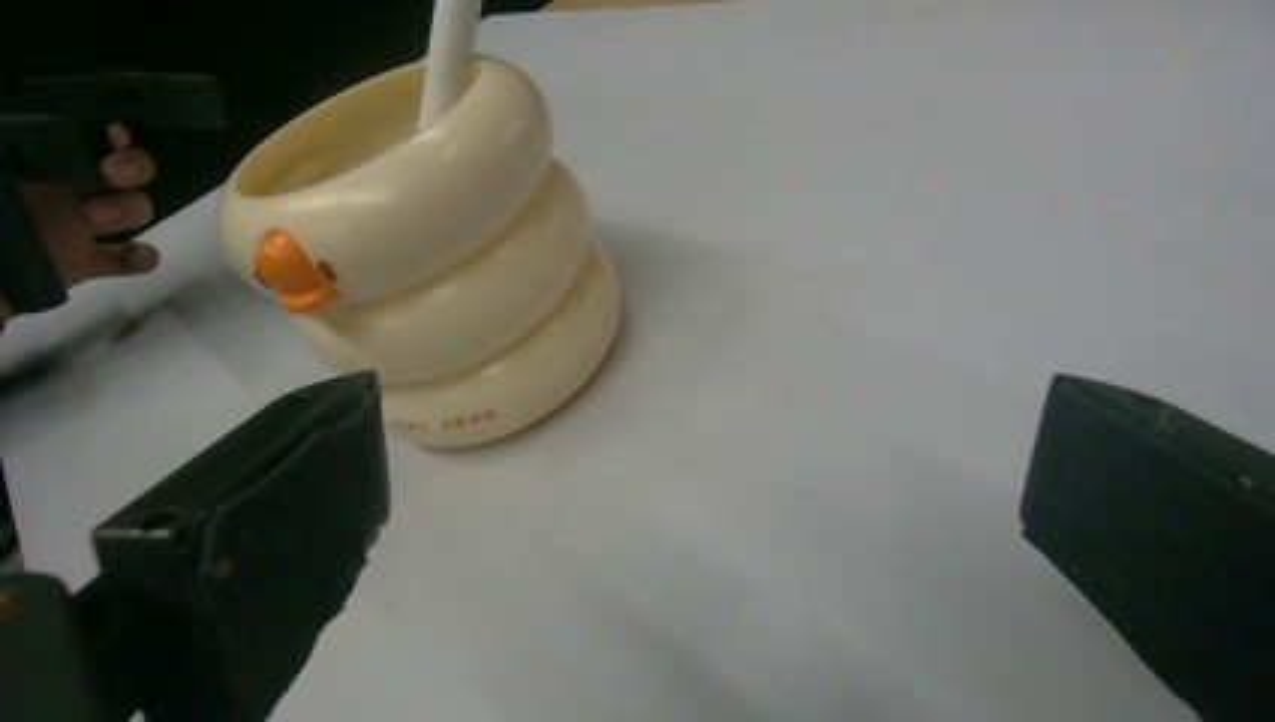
**How long is the small orange beak at pixel (293, 272) in actual size?**
2.0 centimeters

**I want to know how far the holder at pixel (428, 257) is from the small orange beak at pixel (293, 272).**
3.2 centimeters

